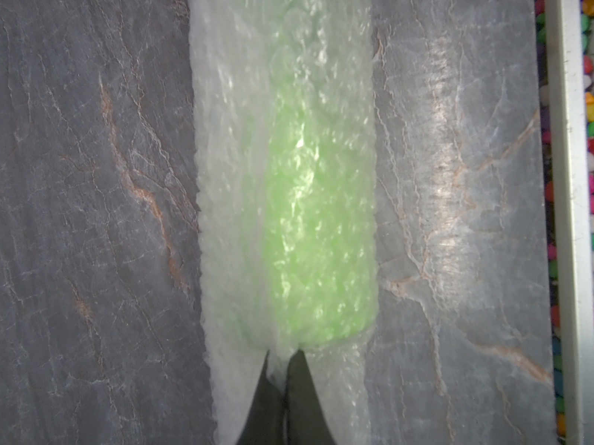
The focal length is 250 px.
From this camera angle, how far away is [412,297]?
165 millimetres

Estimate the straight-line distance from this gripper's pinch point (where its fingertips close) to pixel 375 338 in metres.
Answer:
0.10

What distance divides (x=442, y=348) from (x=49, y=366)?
1.078 feet

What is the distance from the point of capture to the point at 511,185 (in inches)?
6.05

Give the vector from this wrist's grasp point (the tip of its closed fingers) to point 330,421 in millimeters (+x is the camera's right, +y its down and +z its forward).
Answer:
(24, 50, 40)

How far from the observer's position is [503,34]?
0.15 metres

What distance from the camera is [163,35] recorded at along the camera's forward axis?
0.18m

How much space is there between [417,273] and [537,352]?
77mm

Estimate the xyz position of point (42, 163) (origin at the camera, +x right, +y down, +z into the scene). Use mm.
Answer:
(-228, -49, 205)

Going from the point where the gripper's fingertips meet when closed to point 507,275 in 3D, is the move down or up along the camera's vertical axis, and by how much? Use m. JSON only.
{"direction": "up", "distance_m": 0.020}

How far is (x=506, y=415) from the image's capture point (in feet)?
0.53

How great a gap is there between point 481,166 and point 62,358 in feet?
1.18

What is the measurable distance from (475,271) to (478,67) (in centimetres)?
11.2

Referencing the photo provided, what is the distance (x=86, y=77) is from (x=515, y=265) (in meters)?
0.33

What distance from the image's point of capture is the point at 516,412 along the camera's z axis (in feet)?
0.53

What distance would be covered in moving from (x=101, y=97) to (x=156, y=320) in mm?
177

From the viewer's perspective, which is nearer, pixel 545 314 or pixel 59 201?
pixel 545 314

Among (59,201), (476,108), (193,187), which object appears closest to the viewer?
(476,108)

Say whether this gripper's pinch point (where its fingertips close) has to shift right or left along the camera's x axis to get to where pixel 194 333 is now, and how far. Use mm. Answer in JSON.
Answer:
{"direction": "left", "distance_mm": 73}

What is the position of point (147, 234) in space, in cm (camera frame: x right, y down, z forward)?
(-12.1, 0.9, 19.2)

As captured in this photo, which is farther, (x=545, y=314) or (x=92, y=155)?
(x=92, y=155)

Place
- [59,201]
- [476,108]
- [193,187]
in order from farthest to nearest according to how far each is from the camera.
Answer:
[59,201] > [193,187] > [476,108]

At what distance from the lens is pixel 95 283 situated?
20.3 centimetres

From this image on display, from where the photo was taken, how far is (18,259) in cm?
21.5

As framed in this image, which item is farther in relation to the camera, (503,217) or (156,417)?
(156,417)

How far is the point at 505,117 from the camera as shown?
0.15m

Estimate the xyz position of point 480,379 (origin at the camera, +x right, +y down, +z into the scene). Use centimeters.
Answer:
(11.1, 9.0, 16.2)
